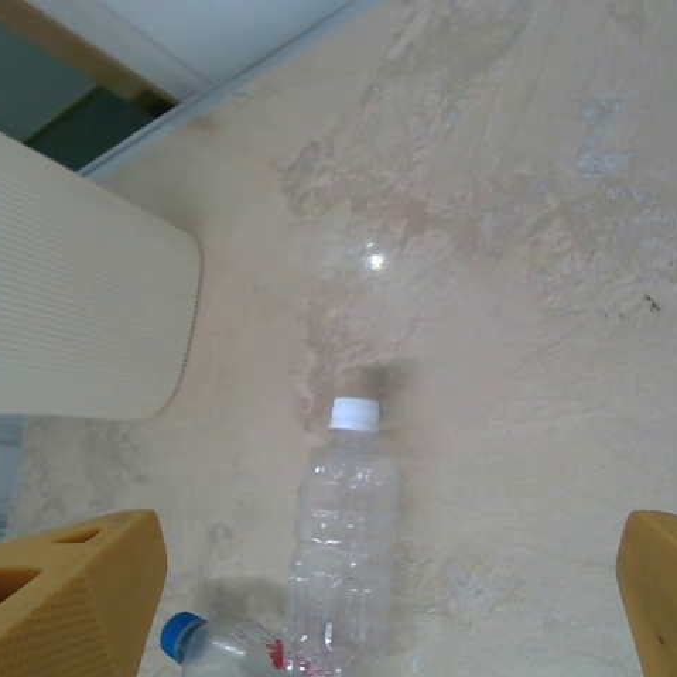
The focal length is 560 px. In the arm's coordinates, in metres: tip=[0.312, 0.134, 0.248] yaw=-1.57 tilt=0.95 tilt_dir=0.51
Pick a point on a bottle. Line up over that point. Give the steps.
Bottle: at (341, 568)
Where the gripper would land: (658, 528)
Offset right in the picture: about -0.172 m
Offset up in the picture: about -0.024 m
Picture right, in the arm's axes = (cos(yaw), sin(yaw)) = (cos(-1.57), sin(-1.57)) = (0.001, -1.000)
Picture up, in the arm's axes = (-sin(yaw), cos(yaw)) = (1.000, 0.001)
Move = offset right * picture right + offset up * picture up = -0.172 * (0.001, -1.000) + (-0.024) * (1.000, 0.001) = (-0.024, 0.172) m
Goal = tip + move = (0.312, 0.134) + (-0.024, 0.172) = (0.288, 0.306) m
Length of the move = sqrt((-0.024)^2 + 0.172^2) = 0.174 m
Already lined up (within 0.02 m)? 0.174 >= 0.02, so no
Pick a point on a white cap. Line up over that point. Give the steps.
White cap: at (354, 413)
Where the gripper would land: (658, 528)
Offset right in the picture: about -0.158 m
Offset up in the picture: about 0.067 m
Picture right, in the arm's axes = (cos(yaw), sin(yaw)) = (cos(-1.57), sin(-1.57)) = (0.001, -1.000)
Picture up, in the arm's axes = (-sin(yaw), cos(yaw)) = (1.000, 0.001)
Move = offset right * picture right + offset up * picture up = -0.158 * (0.001, -1.000) + 0.067 * (1.000, 0.001) = (0.067, 0.158) m
Goal = tip + move = (0.312, 0.134) + (0.067, 0.158) = (0.379, 0.292) m
Length of the move = sqrt(0.067^2 + 0.158^2) = 0.172 m
Already lined up (within 0.02 m)? 0.172 >= 0.02, so no
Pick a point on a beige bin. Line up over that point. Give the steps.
Beige bin: at (68, 289)
Where the gripper would land: (658, 528)
Offset right in the picture: about -0.380 m
Offset up in the picture: about 0.175 m
Picture right, in the arm's axes = (cos(yaw), sin(yaw)) = (cos(-1.57), sin(-1.57)) = (0.001, -1.000)
Picture up, in the arm's axes = (-sin(yaw), cos(yaw)) = (1.000, 0.001)
Move = offset right * picture right + offset up * picture up = -0.380 * (0.001, -1.000) + 0.175 * (1.000, 0.001) = (0.175, 0.380) m
Goal = tip + move = (0.312, 0.134) + (0.175, 0.380) = (0.487, 0.514) m
Length of the move = sqrt(0.175^2 + 0.380^2) = 0.418 m
Already lined up (within 0.02 m)? 0.418 >= 0.02, so no
